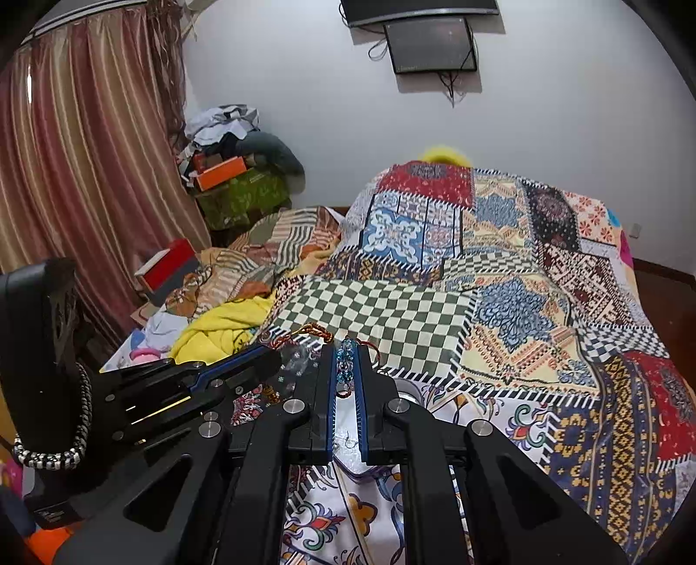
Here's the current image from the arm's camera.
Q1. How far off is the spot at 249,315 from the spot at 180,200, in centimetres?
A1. Estimated: 142.8cm.

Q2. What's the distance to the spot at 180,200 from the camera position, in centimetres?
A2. About 144.4cm from the camera.

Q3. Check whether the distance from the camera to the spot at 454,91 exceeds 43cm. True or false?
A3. True

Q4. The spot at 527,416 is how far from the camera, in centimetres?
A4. 18.1cm.

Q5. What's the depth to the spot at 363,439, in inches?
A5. Roughly 2.7in.

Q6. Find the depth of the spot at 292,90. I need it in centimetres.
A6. Roughly 123.0cm.

